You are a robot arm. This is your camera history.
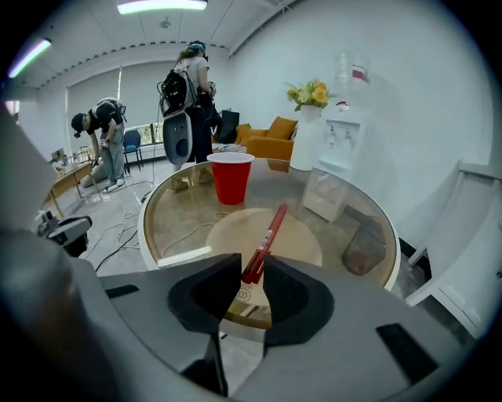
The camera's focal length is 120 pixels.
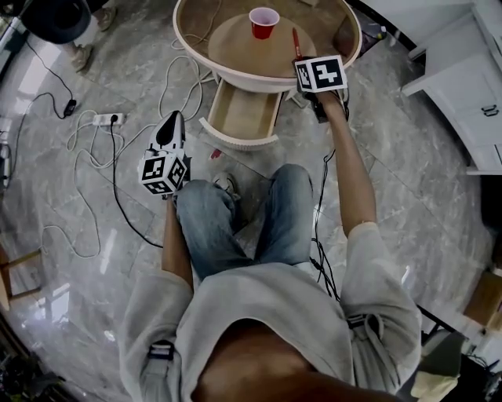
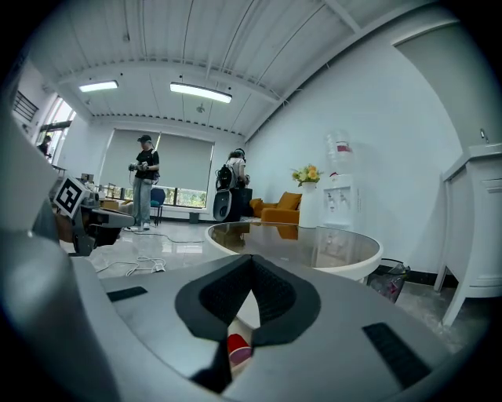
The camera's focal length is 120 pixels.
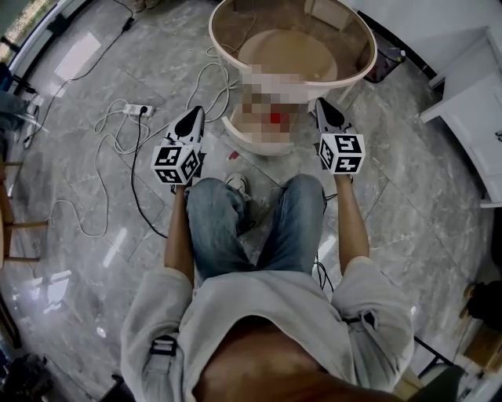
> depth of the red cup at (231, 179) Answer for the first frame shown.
Approximately 18.0 cm
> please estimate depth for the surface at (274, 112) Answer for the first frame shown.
Approximately 146.8 cm
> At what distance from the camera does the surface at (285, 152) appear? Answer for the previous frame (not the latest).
Approximately 200.8 cm
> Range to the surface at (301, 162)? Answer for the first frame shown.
Approximately 42.9 cm
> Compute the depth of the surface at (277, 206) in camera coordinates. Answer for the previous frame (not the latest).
Approximately 176.4 cm
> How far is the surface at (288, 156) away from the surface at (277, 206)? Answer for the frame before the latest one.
Approximately 88.9 cm
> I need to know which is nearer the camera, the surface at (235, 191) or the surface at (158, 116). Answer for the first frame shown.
The surface at (235, 191)
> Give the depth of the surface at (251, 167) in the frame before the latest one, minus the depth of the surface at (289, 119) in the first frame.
206.0 cm
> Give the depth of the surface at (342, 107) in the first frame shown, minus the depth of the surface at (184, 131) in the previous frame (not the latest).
-257.5 cm
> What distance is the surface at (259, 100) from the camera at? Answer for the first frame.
Approximately 166.5 cm
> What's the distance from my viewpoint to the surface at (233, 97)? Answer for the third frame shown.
Approximately 215.2 cm
